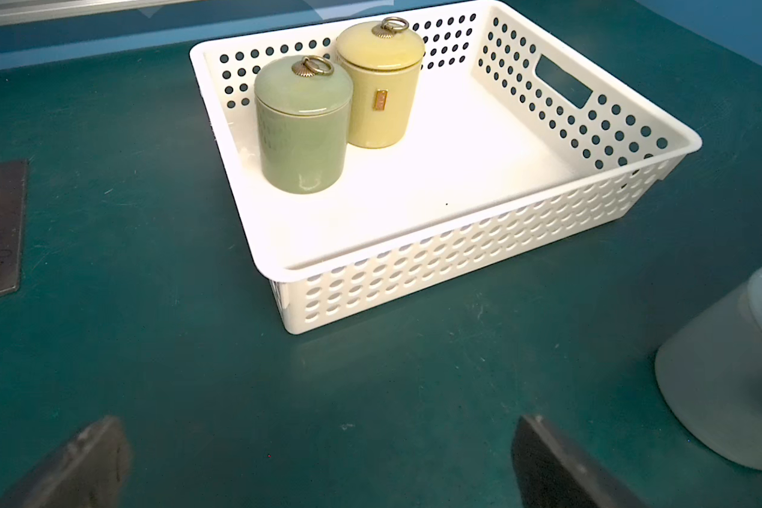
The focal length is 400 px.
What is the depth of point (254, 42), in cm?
38.0
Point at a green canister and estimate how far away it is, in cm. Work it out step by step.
Pixel: (302, 88)
Edge pixels: (258, 124), (348, 124)
Span in pixels = 348 - 258 = 90 px
True span ≈ 7.2 cm
Depth = focal length × true span / span in pixels = 400 × 7.2 / 90 = 32.0 cm
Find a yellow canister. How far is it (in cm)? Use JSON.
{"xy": [378, 48], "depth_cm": 34.4}
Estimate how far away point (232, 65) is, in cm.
38.1
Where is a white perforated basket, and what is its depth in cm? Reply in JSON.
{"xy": [511, 168], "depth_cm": 37.9}
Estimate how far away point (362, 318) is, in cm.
28.0
